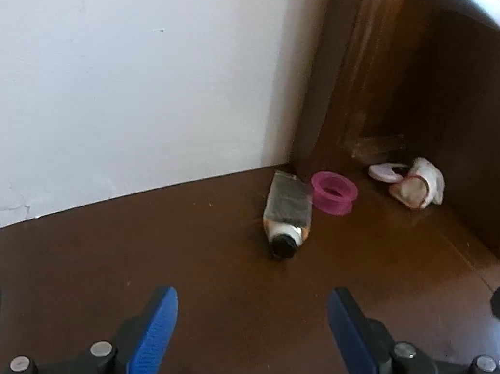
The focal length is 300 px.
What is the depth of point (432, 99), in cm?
29.4
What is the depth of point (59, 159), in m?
0.187
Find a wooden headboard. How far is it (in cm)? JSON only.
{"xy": [469, 87], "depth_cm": 24.3}
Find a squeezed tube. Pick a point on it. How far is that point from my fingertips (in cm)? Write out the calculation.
Where the fingertips would meet: pixel (250, 290), depth ≈ 13.1 cm
Squeezed tube: pixel (286, 212), depth ≈ 23.4 cm
Forward = object depth - fingertip depth = 23.4 - 13.1 = 10.3 cm
Right of the fingertips ≈ 2.8 cm
Down from the fingertips ≈ -3.5 cm
Distance = √(forward² + right² + down²) = √(10.3² + 2.8² + (-3.5)²) = 11.2 cm
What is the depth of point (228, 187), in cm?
26.9
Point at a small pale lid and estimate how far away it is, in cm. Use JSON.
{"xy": [386, 174], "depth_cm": 29.9}
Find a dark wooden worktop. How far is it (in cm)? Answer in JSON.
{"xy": [176, 251], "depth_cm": 20.8}
